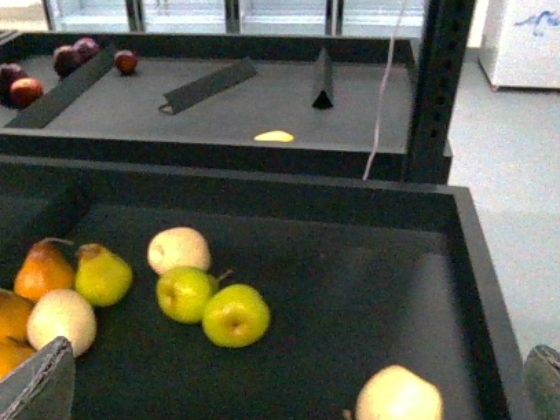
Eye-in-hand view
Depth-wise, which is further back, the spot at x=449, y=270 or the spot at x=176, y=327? The spot at x=449, y=270.
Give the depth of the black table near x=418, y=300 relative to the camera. About 0.731 m from the camera.
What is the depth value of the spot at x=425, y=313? Roughly 0.709 m.
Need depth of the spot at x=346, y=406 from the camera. The spot at x=346, y=406 sits about 0.572 m away.
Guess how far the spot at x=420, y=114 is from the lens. About 0.817 m.
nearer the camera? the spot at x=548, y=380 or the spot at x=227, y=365 It looks like the spot at x=548, y=380 is nearer.
